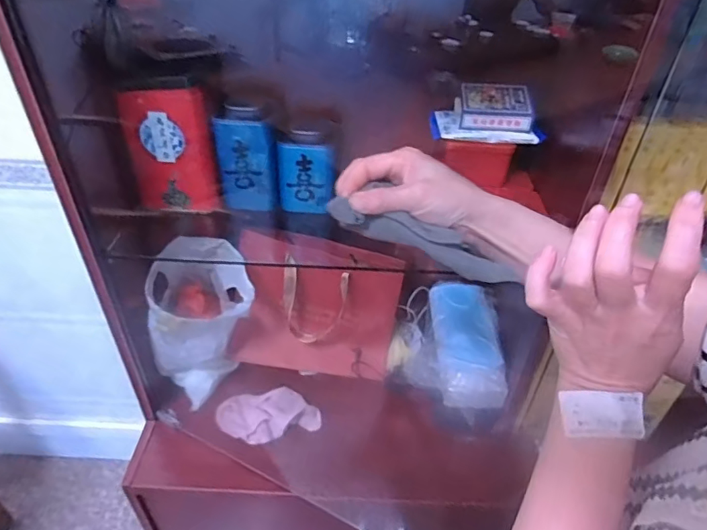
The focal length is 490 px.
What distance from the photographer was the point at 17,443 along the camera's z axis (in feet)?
4.316

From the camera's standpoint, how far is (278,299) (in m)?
0.876

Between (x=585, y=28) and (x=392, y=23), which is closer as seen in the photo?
(x=392, y=23)

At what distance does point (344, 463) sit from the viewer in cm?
142.6

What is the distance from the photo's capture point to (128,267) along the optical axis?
26.86 inches

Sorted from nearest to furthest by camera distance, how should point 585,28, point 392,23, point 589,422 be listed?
point 589,422
point 392,23
point 585,28

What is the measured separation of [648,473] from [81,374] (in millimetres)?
1171

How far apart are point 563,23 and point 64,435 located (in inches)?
98.97

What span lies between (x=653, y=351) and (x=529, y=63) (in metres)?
2.060

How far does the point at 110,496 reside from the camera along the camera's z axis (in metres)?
1.284

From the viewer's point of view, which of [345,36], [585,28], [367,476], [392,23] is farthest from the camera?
[585,28]

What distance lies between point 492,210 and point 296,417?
0.559 metres

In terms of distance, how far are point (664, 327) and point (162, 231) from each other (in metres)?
0.681

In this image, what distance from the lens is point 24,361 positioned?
1121 mm

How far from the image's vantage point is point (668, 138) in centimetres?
66.0

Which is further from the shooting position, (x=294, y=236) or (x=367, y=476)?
(x=367, y=476)

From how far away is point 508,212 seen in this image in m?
0.397

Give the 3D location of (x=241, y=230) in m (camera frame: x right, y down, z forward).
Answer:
(-0.184, -0.056, 0.805)

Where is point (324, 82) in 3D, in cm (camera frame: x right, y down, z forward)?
(-11.5, -71.2, 192.3)

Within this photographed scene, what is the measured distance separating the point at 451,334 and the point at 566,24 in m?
2.081

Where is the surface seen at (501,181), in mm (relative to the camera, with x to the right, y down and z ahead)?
(204, -115, 680)

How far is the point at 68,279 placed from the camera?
3.112ft
